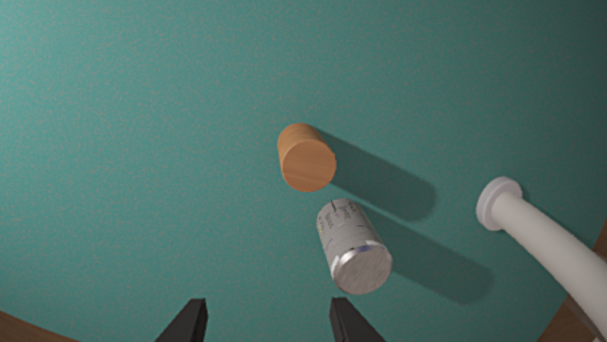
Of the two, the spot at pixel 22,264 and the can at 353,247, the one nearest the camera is the can at 353,247.
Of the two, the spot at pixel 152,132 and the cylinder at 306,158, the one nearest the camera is the cylinder at 306,158.
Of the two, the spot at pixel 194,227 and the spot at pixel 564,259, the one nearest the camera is the spot at pixel 564,259.
